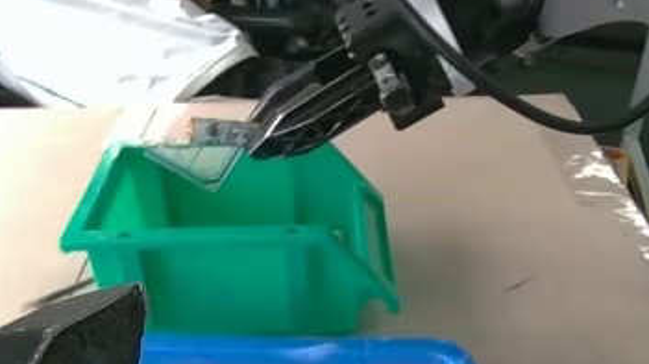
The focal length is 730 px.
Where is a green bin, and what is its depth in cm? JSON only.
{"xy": [278, 252], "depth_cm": 34.3}
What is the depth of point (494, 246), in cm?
46.3
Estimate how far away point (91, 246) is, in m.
0.338
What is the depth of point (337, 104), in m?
0.339
